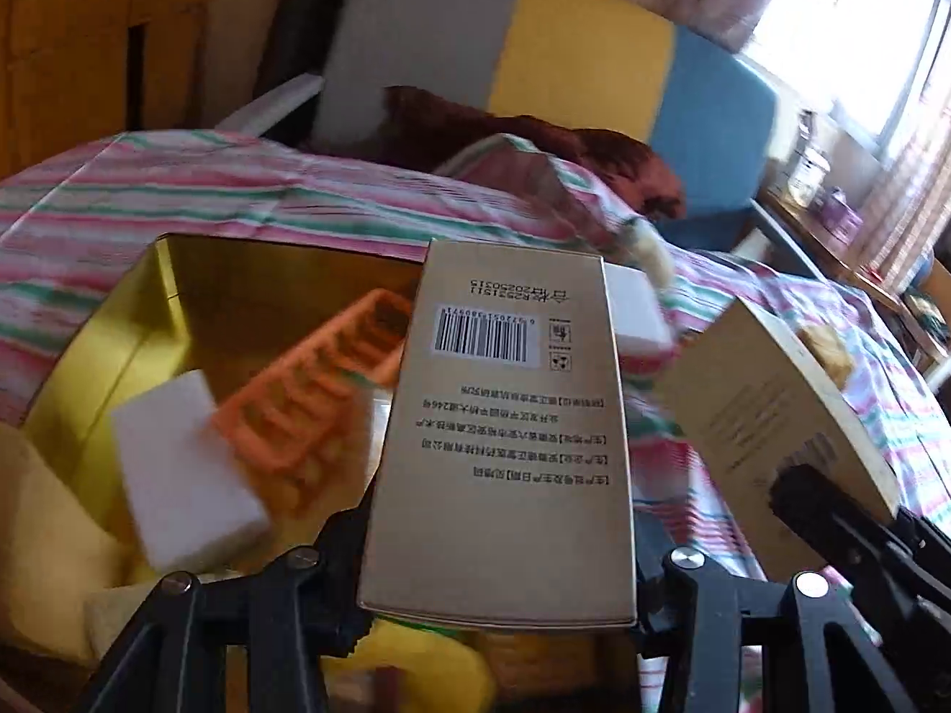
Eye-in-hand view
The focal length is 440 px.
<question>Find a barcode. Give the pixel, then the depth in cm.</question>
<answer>x=486, y=336, 10.0 cm</answer>
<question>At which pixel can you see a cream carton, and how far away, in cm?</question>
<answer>x=762, y=414, 12.5 cm</answer>
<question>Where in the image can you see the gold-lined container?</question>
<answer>x=237, y=292</answer>
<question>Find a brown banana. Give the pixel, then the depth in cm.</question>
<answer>I don't see a brown banana.</answer>
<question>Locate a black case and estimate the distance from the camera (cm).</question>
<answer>I can't answer that: there isn't a black case in the photo.</answer>
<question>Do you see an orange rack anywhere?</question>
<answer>Yes</answer>
